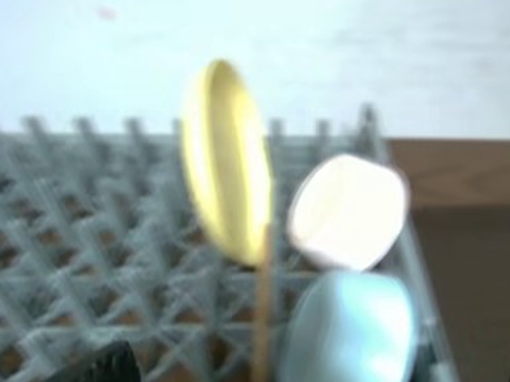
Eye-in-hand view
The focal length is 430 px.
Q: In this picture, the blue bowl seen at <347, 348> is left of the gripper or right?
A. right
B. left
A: A.
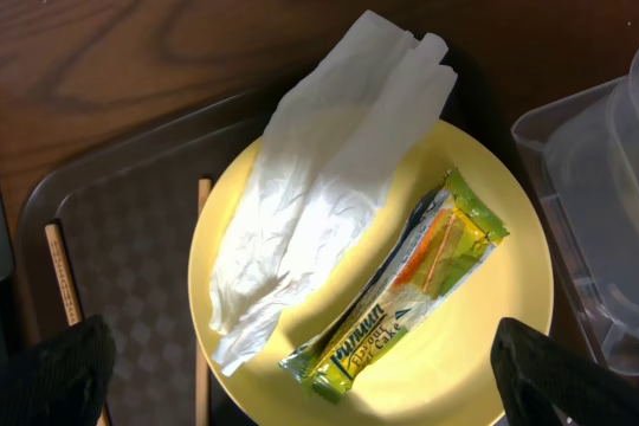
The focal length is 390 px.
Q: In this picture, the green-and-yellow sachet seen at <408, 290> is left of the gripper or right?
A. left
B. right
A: B.
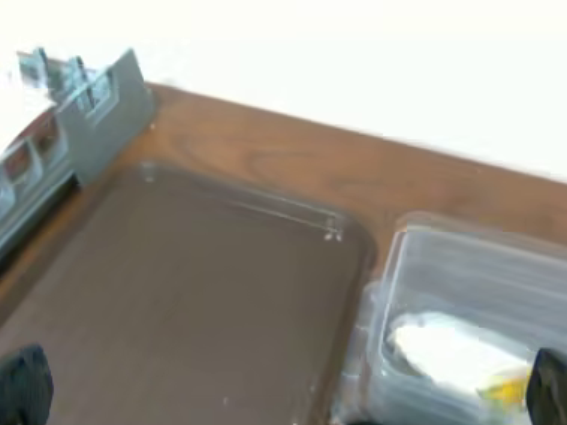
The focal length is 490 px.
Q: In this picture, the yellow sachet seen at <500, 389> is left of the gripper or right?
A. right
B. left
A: A.
